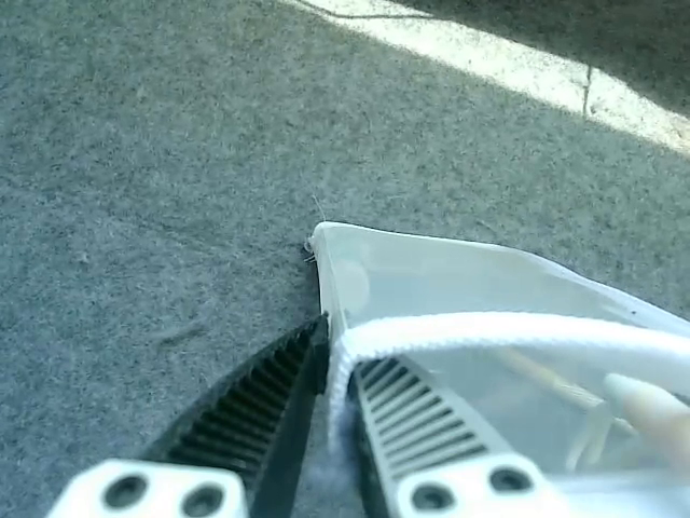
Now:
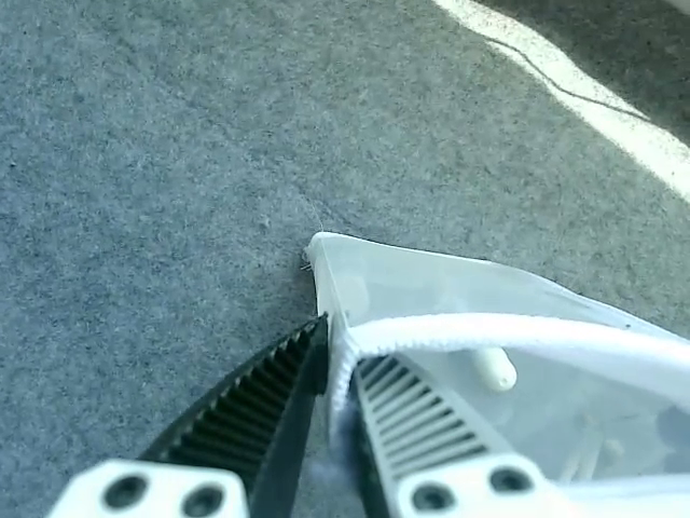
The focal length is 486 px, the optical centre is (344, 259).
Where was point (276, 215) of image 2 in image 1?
[92, 246]
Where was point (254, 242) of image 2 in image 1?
[79, 282]
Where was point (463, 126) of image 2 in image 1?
[252, 88]
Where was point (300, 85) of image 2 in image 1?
[71, 105]
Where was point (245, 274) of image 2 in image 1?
[81, 317]
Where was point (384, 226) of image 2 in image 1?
[206, 216]
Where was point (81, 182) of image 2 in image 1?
out of view
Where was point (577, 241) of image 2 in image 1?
[397, 162]
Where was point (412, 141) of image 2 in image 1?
[206, 121]
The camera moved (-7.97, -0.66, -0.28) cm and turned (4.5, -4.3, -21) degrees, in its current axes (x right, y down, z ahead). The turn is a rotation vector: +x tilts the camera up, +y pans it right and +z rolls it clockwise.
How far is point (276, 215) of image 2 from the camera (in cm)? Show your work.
Match in image 1: (92, 246)
Lens distortion: small
Without the rotation = (92, 246) rotated by (-4.5, 4.3, 21) degrees = (151, 204)
Disparity in x = 151 - 276 = -125 px
Pixels from centre = 151 - 344 = -193 px
Depth = (focal length · move right - pixels from centre · move ahead) / disparity = (486 · (-7.97) - (-193) · (-0.28)) / (-125) = (-3873.42 - 54.04) / (-125) = -3927.46 / (-125) = 31.4 cm
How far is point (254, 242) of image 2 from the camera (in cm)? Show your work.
Match in image 1: (79, 282)
Lens distortion: small
Without the rotation = (79, 282) rotated by (-4.5, 4.3, 21) degrees = (126, 231)
Disparity in x = 126 - 254 = -128 px
Pixels from centre = 126 - 344 = -218 px
Depth = (focal length · move right - pixels from centre · move ahead) / disparity = (486 · (-7.97) - (-218) · (-0.28)) / (-128) = (-3873.42 - 61.04) / (-128) = -3934.46 / (-128) = 30.7 cm
